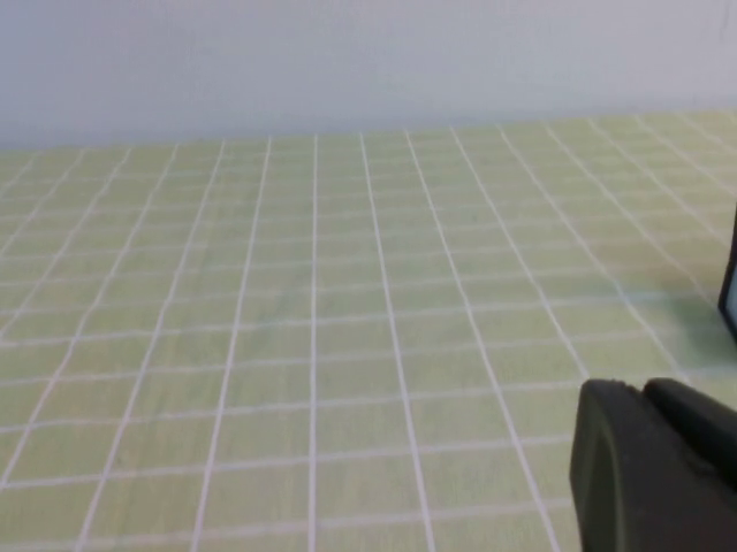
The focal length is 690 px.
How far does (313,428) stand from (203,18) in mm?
501

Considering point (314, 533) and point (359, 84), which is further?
point (359, 84)

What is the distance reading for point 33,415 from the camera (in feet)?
1.280

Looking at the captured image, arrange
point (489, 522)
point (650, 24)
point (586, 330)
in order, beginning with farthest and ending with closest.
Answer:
point (650, 24), point (586, 330), point (489, 522)

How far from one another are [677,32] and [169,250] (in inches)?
22.49

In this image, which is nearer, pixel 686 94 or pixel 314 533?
pixel 314 533

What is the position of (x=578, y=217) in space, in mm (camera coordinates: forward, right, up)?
(568, 174, 55)

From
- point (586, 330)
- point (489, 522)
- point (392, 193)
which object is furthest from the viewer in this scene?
point (392, 193)

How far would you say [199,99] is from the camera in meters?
0.748

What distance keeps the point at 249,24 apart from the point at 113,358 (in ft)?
1.363

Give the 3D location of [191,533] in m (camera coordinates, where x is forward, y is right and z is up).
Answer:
(0.310, -0.076, -0.110)

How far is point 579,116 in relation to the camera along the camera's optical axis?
80.0 centimetres

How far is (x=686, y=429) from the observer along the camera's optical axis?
9.2cm

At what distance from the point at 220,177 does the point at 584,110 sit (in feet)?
1.360

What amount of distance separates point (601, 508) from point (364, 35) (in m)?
0.708

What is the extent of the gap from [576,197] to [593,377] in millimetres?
262

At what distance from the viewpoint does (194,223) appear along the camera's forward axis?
1.990ft

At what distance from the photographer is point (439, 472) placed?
1.086 ft

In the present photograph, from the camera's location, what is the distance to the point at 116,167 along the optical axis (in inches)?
29.33

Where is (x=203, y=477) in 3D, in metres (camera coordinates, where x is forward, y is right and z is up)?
(0.339, -0.078, -0.094)

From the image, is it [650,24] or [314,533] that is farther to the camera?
[650,24]

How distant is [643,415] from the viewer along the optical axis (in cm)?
9.5

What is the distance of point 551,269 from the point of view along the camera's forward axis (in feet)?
1.627
